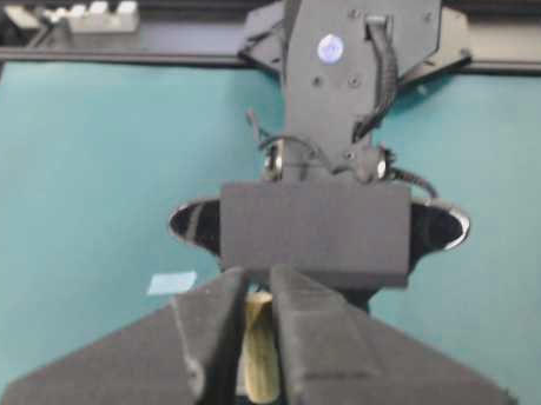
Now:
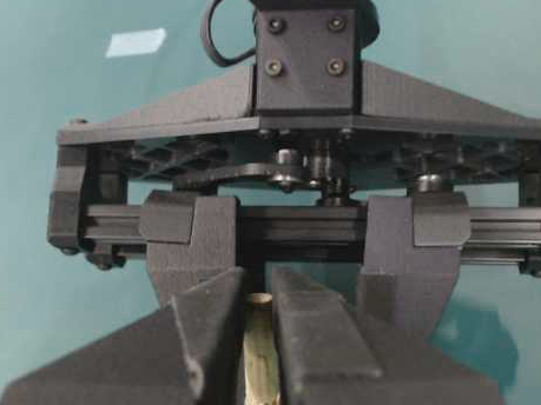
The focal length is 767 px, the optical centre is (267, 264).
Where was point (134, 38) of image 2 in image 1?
[172, 277]
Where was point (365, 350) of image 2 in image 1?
on the gripper
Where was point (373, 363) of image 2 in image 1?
on the gripper
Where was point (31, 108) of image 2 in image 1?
[86, 334]
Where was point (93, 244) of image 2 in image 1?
out of view
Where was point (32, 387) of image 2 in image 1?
on the gripper
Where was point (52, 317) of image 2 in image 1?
out of view
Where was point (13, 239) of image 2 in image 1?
out of view
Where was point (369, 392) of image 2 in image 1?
on the gripper
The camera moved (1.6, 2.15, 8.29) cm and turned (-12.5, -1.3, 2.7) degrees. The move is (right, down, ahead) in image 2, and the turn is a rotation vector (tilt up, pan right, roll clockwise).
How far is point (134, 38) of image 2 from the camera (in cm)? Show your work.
In image 1: (172, 277)
Lens distortion: small
Corrected for the turn = (172, 277) rotated by (12.5, 1.3, -2.7) degrees = (185, 112)
Shift in y = 112 - 38 = 74 px
Pixels from centre = 112 - 264 = -152 px
Depth = (focal length * move down - pixels from centre * move ahead) / shift = (767 * 2.15 - (-152) * 8.29) / 74 = (1649.05 - (-1260.08)) / 74 = 2909.13 / 74 = 39.3 cm
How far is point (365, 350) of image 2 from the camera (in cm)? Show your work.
In image 1: it moves with the camera, so can't triangulate
Depth ~ 10.2 cm
